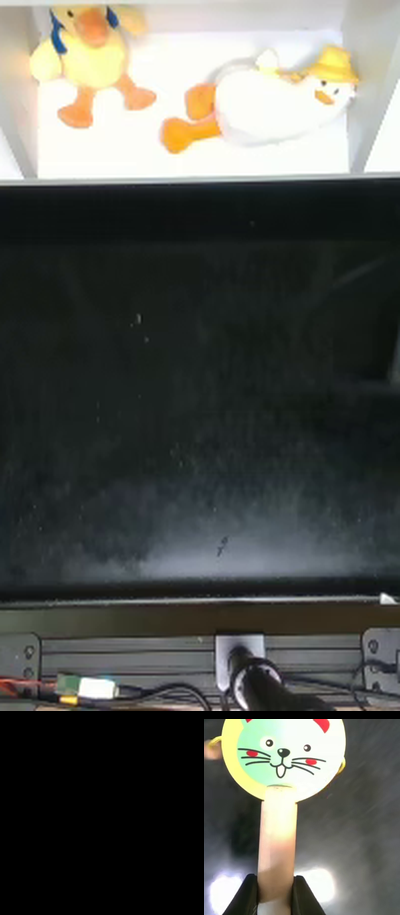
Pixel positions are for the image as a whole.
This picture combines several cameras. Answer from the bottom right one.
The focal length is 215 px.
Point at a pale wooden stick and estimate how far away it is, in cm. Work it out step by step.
Position in the image: (277, 834)
Edge pixels: (258, 857), (294, 859)
Span in the image = √((294 − 258)² + (859 − 857)²) = 36 px
True span ≈ 1.5 cm
Distance from the camera = focal length × true span / span in the image = 215 × 1.5 / 36 = 9.0 cm
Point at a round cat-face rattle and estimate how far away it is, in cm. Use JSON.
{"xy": [283, 746], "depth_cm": 8.1}
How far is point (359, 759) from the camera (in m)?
0.208
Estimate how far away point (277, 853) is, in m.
0.085
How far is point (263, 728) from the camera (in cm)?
8.0
